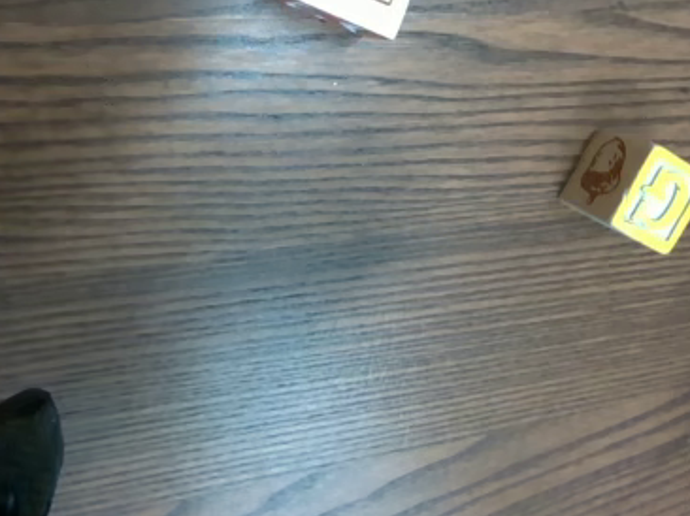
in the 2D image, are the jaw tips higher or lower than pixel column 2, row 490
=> higher
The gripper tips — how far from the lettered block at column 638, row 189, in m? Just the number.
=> 0.14
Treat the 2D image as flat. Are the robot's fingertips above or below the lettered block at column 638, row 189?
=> below
